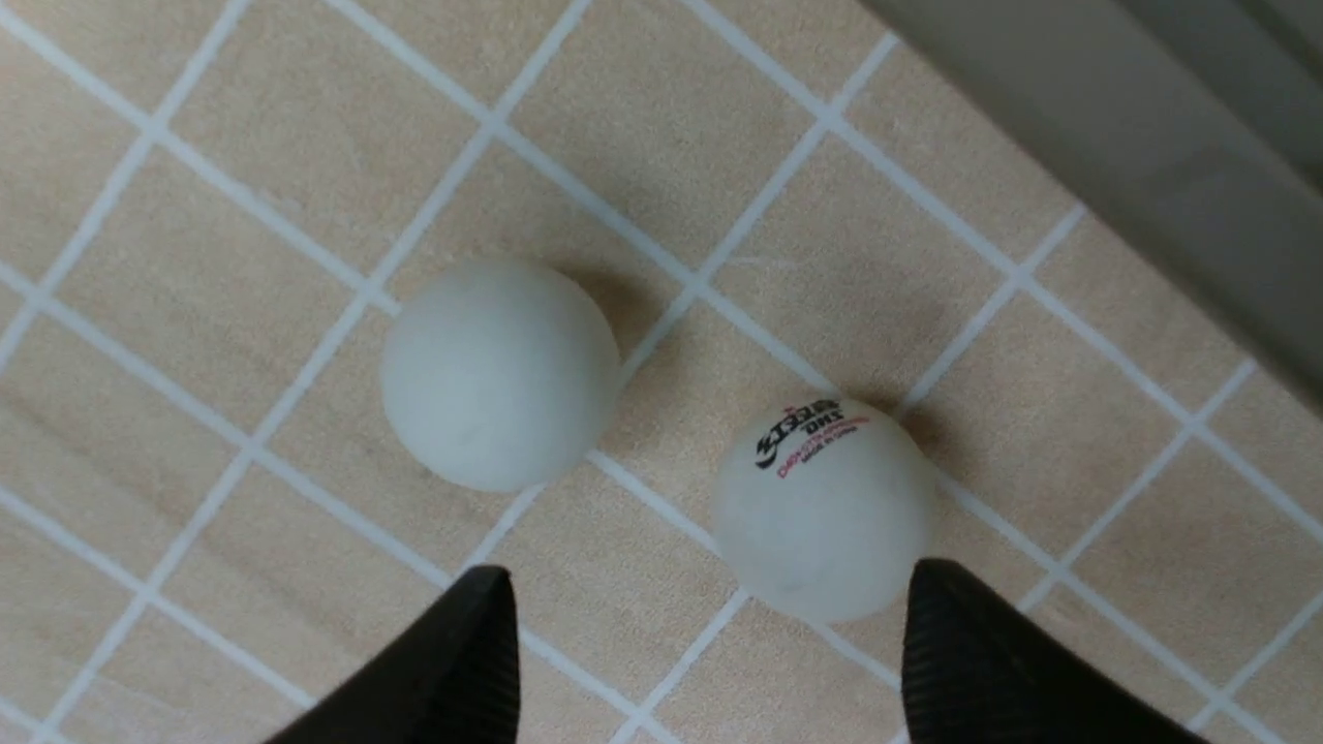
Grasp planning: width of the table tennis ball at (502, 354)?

around 4 centimeters

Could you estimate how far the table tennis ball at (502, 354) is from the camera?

around 14 centimeters

